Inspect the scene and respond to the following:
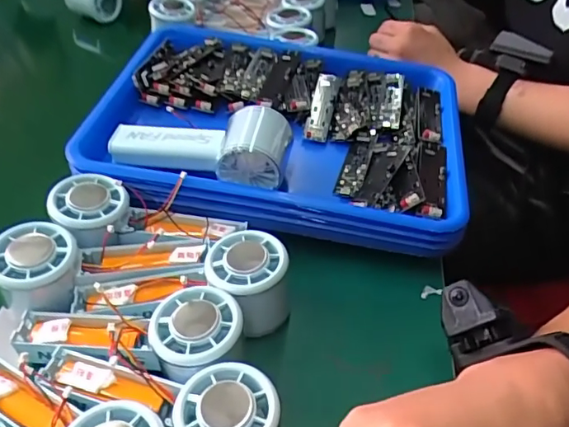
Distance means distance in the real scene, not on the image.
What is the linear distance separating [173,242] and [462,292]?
21.3 cm

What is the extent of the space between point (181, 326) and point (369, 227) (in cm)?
16.9

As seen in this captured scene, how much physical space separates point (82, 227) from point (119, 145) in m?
0.09

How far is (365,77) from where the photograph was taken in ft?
1.85

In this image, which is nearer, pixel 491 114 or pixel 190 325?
pixel 190 325

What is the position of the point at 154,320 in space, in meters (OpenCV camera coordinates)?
(-0.082, 0.067, 0.326)

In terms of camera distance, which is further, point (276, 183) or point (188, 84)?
point (188, 84)

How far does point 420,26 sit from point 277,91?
0.22 metres

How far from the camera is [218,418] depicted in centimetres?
27.6

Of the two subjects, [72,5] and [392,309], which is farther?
[72,5]

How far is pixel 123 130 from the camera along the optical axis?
45.0cm

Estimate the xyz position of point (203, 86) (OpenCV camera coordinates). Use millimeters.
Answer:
(-81, -126, 516)

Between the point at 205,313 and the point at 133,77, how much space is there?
0.29 meters

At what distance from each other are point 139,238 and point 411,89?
33.6 centimetres

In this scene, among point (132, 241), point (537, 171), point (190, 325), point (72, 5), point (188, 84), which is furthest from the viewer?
point (72, 5)

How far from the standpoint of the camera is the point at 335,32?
30.99 inches

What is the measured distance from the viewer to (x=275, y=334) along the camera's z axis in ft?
1.28

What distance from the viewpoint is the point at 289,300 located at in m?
0.41

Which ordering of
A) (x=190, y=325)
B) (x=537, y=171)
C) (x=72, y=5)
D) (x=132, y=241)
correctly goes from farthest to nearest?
(x=72, y=5)
(x=537, y=171)
(x=132, y=241)
(x=190, y=325)

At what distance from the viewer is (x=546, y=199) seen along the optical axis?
23.56 inches

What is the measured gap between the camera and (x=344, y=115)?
20.16 inches

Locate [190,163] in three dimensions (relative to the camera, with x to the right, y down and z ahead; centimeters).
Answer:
(-7.9, -4.2, 43.7)

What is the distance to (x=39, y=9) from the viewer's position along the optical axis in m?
1.05
